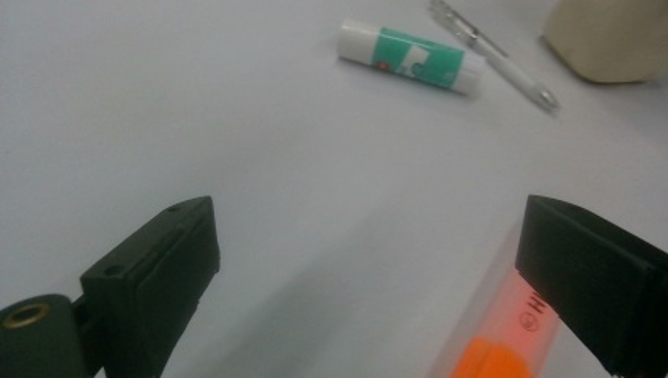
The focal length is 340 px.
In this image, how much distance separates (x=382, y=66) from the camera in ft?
0.766

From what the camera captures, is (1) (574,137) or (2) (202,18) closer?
(1) (574,137)

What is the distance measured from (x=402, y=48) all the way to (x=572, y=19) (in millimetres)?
140

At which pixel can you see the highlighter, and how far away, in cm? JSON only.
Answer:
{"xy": [506, 331], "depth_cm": 13.6}

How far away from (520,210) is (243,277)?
0.147 meters

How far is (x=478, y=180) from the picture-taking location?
0.193 metres

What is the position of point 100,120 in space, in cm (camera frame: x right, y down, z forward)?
(-12.9, -3.8, 18.7)

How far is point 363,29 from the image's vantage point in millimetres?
227

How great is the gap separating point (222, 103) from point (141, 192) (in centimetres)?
7.3

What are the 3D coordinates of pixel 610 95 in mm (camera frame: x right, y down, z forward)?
(209, -71, 257)

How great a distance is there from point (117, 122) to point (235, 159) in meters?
0.071

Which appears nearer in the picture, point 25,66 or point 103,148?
point 103,148

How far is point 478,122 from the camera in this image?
0.221 m

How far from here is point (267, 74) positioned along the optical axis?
22.5 cm

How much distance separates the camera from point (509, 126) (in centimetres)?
22.2

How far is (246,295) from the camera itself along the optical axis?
0.468ft

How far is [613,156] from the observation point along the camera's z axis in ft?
0.713

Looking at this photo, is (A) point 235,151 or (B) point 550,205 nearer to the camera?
(B) point 550,205
